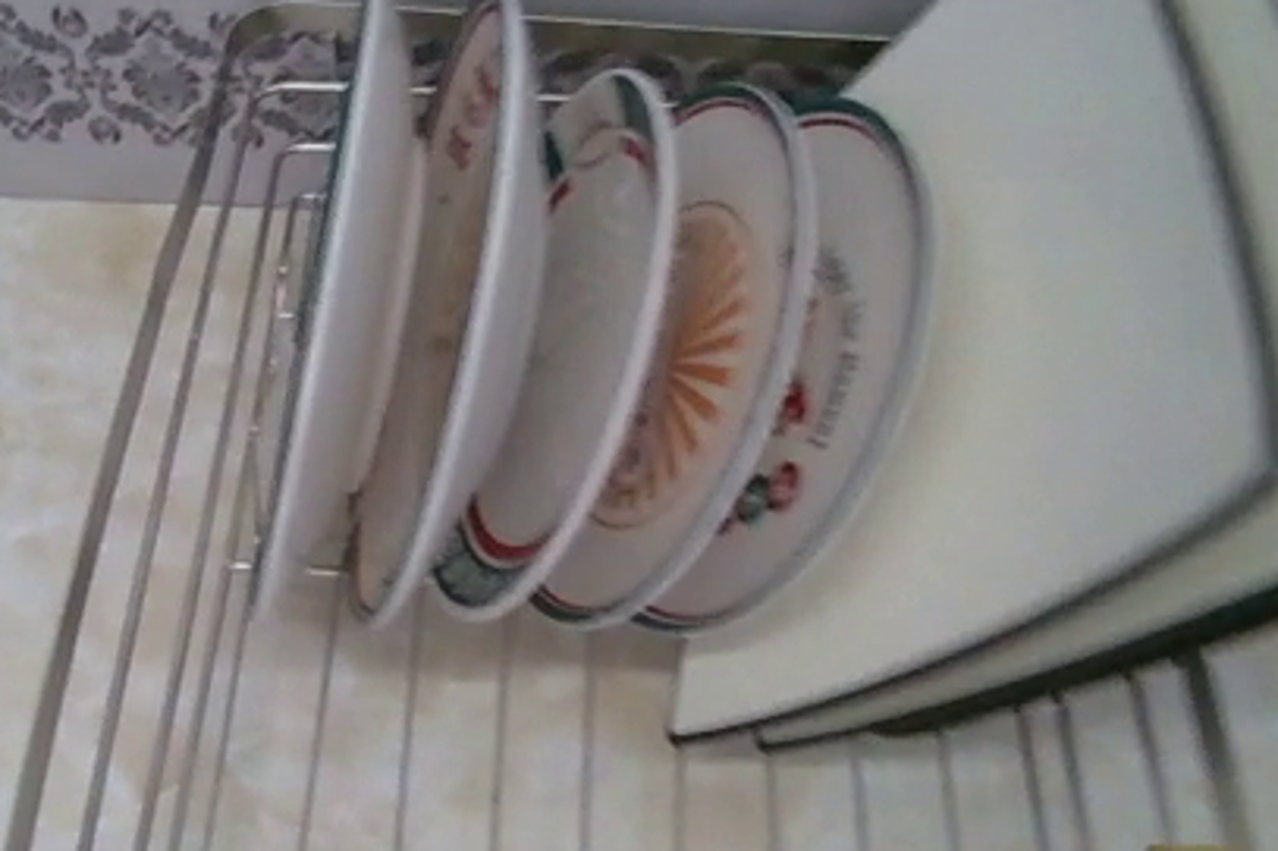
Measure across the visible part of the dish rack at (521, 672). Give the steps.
Physical span ≈ 41.0 cm
Opposite edges: (73, 576), (1245, 828)
Span in the image = √((1245 - 73)² + (828 - 576)²) = 1199 px
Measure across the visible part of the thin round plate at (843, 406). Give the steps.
Physical span ≈ 14.5 cm
Opposite edges: (741, 613), (894, 138)
Span in the image = √((894 - 741)² + (613 - 138)²) = 499 px
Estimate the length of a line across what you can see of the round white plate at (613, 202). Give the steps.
Physical span ≈ 16.2 cm
Opposite edges: (507, 611), (642, 76)
Span in the image = √((642 - 507)² + (611 - 76)²) = 552 px
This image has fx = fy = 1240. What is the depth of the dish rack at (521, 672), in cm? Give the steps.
Depth = focal length · physical span / span in the image = 1240 · 41.0 / 1199 = 42.4 cm
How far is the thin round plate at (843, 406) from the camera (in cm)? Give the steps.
Depth = focal length · physical span / span in the image = 1240 · 14.5 / 499 = 36.0 cm
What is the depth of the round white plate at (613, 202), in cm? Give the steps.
Depth = focal length · physical span / span in the image = 1240 · 16.2 / 552 = 36.4 cm
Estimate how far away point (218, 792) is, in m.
0.422
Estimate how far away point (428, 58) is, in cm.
47.4
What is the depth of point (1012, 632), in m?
0.300
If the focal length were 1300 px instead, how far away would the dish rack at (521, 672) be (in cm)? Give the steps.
Depth = focal length · physical span / span in the image = 1300 · 41.0 / 1199 = 44.5 cm
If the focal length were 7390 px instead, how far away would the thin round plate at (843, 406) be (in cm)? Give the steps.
Depth = focal length · physical span / span in the image = 7390 · 14.5 / 499 = 214.7 cm
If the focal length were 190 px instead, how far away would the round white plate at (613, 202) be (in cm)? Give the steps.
Depth = focal length · physical span / span in the image = 190 · 16.2 / 552 = 5.6 cm
